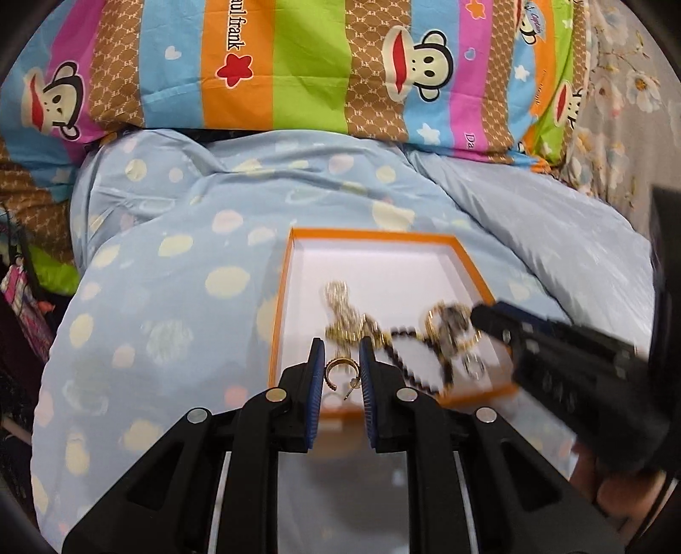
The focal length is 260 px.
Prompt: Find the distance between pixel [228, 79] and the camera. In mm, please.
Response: About 335 mm

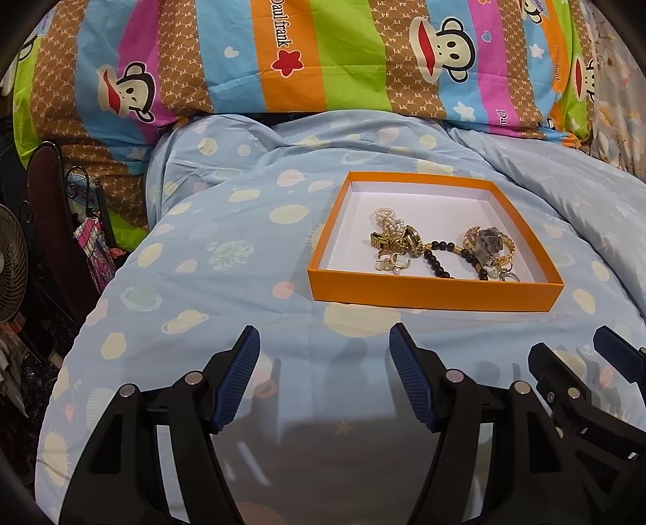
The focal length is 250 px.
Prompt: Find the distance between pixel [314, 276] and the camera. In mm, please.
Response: About 172 mm

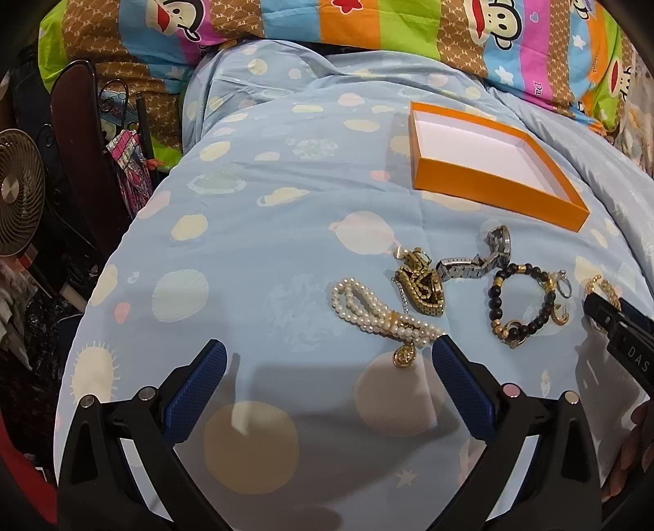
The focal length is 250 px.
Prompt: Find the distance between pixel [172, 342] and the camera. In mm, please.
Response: About 131 mm

